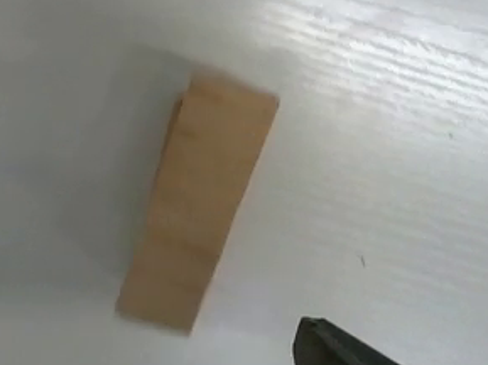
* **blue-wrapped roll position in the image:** Not in this picture
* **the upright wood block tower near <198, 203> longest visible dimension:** 3.0 inches
